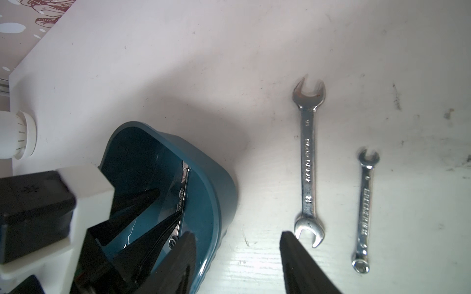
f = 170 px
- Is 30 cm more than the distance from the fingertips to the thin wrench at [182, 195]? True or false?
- true
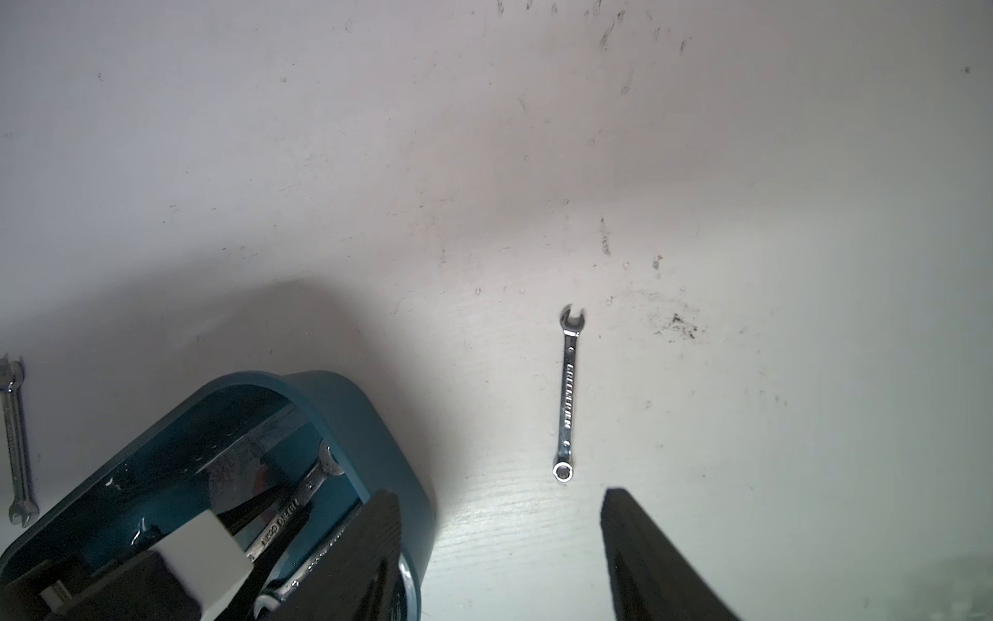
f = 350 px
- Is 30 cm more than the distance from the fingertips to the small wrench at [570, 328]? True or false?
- true
